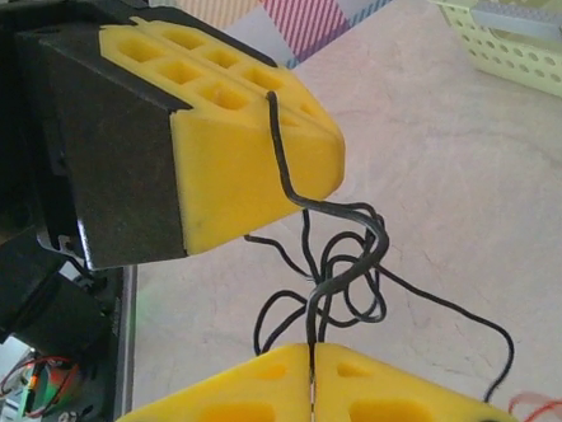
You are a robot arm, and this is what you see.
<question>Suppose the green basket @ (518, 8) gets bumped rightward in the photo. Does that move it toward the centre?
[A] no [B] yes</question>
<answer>A</answer>
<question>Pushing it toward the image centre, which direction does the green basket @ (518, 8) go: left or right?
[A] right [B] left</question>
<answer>B</answer>
